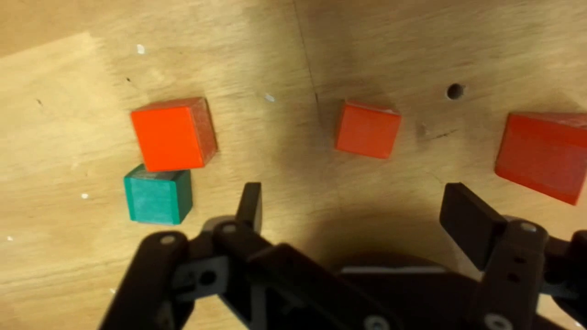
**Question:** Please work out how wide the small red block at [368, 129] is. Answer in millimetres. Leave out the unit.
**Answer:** 34

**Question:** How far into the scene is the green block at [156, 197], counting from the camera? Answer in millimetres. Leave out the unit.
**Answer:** 213

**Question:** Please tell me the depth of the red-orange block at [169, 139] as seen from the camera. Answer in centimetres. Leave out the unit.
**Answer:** 19.4

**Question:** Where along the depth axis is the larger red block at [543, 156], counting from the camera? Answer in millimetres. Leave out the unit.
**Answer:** 183

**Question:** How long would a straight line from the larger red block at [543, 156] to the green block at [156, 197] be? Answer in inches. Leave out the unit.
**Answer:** 8.9

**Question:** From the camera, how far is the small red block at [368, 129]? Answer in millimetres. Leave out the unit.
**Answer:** 192

